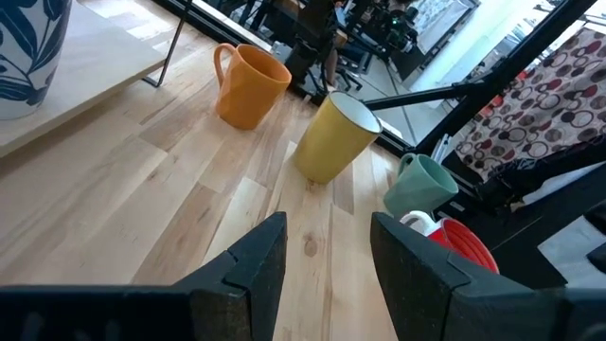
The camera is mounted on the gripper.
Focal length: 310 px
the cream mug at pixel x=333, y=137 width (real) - 8.3 cm
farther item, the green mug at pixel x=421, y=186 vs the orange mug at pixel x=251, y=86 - the green mug
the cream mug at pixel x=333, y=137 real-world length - 14.1 cm
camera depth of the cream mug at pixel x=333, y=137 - 42.5 cm
